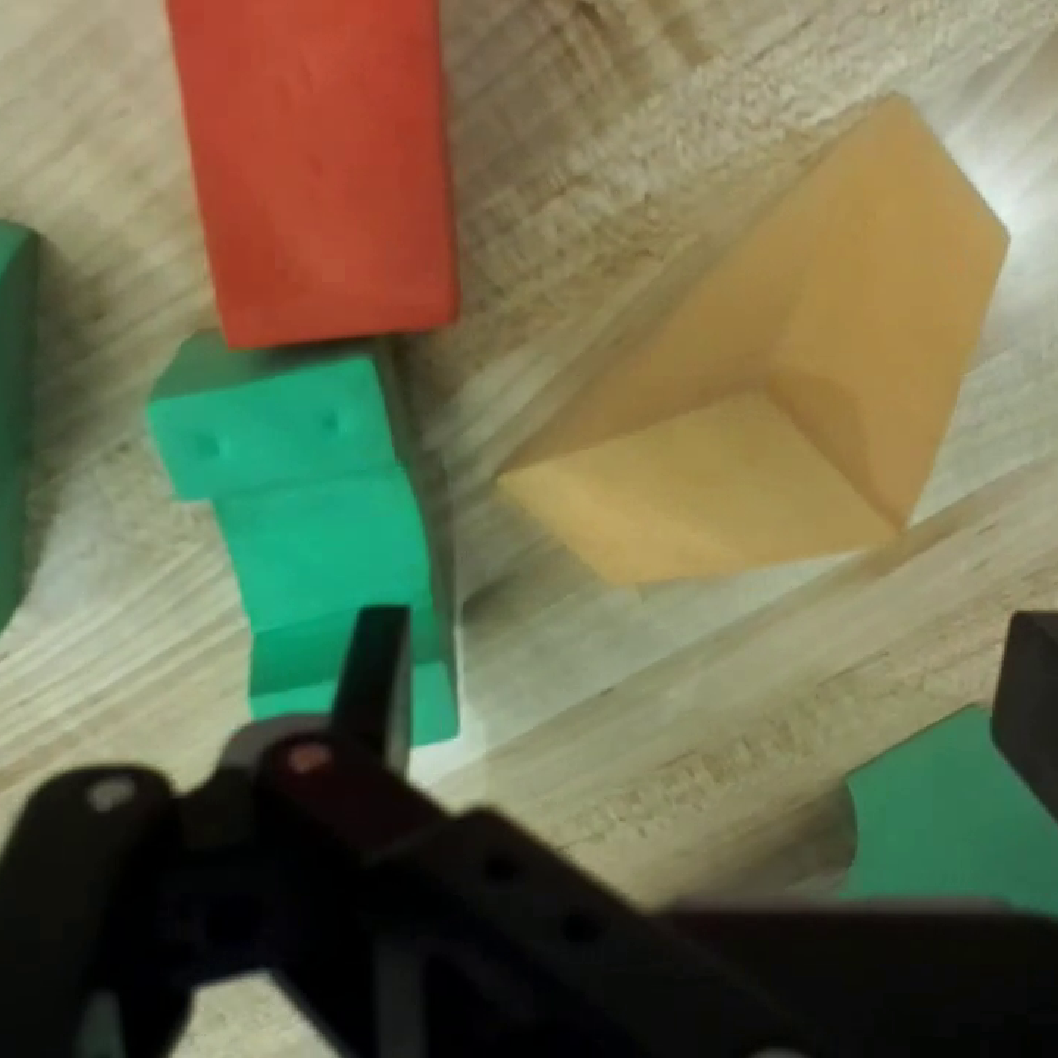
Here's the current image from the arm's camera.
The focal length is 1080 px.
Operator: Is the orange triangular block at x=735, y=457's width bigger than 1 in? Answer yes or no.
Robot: yes
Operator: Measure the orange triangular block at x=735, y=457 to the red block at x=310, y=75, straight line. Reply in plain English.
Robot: 3.4 in
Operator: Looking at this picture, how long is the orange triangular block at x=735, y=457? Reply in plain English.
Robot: I'd put the orange triangular block at x=735, y=457 at 3.9 in.
